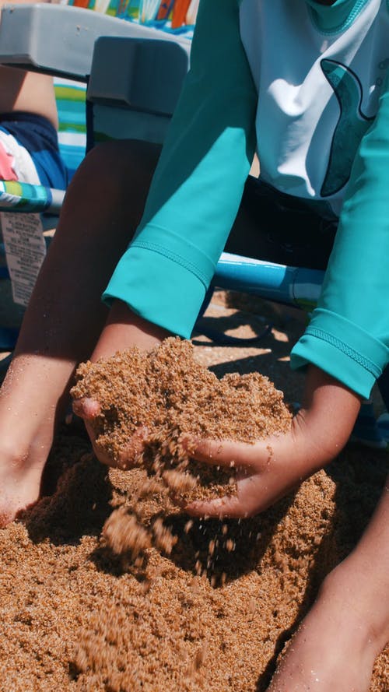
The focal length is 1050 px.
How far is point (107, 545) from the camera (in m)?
0.806
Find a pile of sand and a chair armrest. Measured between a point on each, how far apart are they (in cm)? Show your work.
Pile of sand: at (177, 411), depth ≈ 78.4 cm
Chair armrest: at (138, 74), depth ≈ 109.3 cm
Difference in the image plane ≈ 33.4 cm
Depth difference = 109.3 - 78.4 = 30.9 cm
Distance = sqrt(difference in the image plane^2 + depth difference^2) = sqrt(33.4^2 + 30.9^2) = 45.5 cm
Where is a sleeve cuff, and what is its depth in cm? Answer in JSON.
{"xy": [159, 287], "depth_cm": 83.0}
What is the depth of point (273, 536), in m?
0.838
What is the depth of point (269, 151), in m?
0.899
